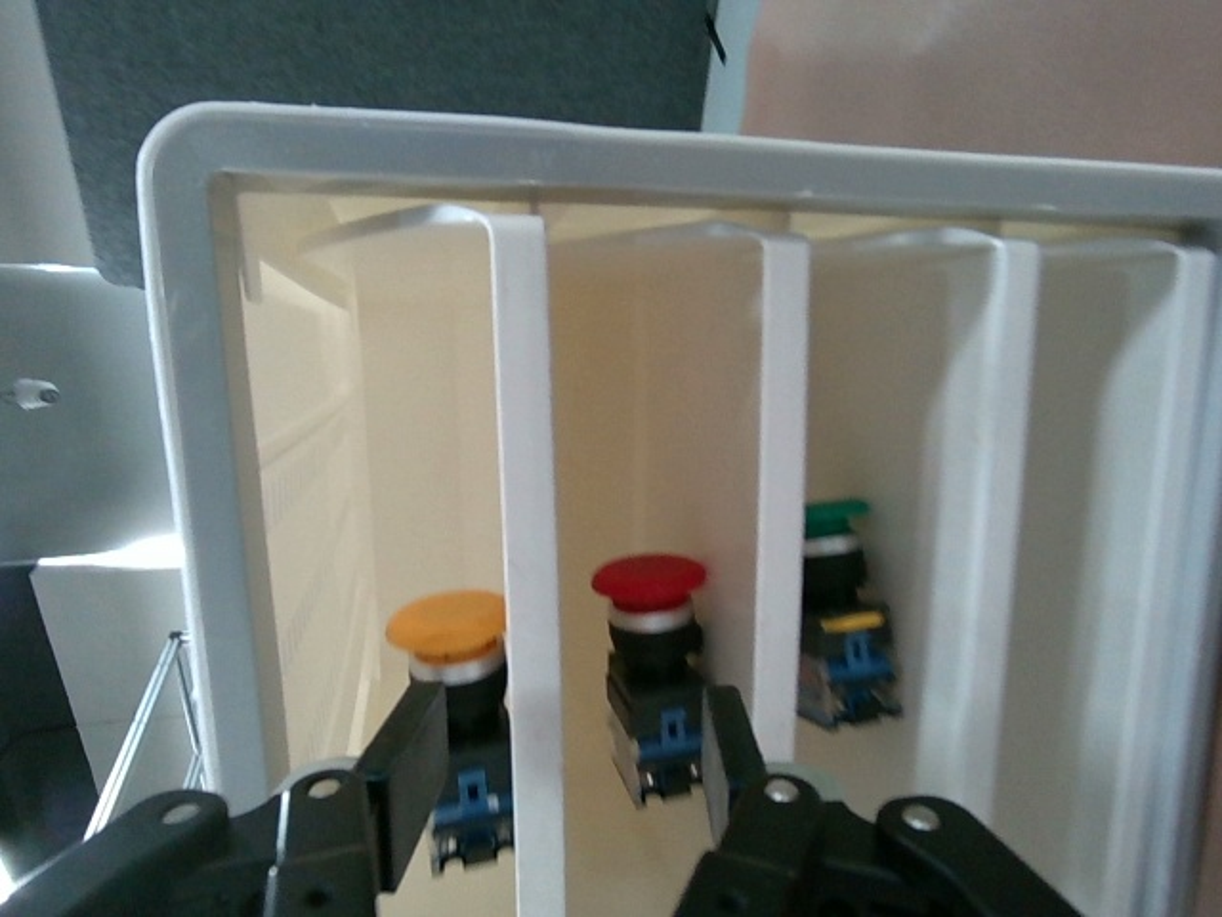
1. How long is the red-capped button in reality? Round it. Don't use digits.
Four centimetres.
